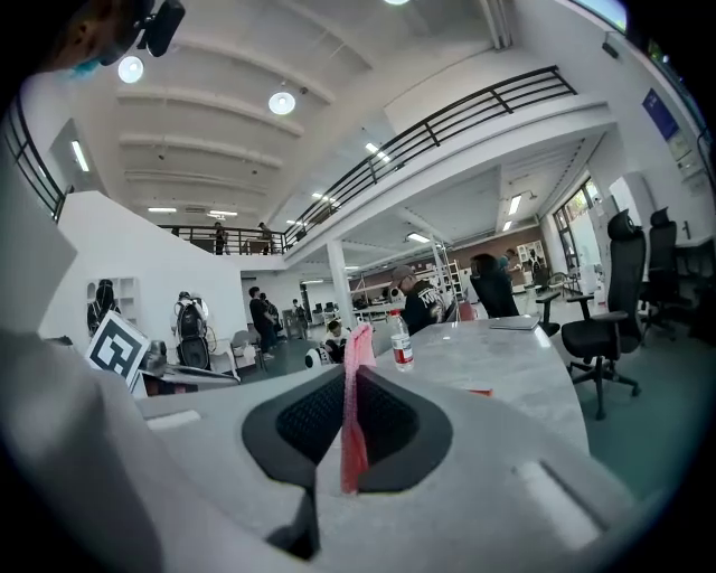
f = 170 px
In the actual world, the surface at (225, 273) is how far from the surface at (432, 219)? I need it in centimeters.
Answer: 482.5 cm
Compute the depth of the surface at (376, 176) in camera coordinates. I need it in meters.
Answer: 2.965 m
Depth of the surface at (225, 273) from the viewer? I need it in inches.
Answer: 111.6 in
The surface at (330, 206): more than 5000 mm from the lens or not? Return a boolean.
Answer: False
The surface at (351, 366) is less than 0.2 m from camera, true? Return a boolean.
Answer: True
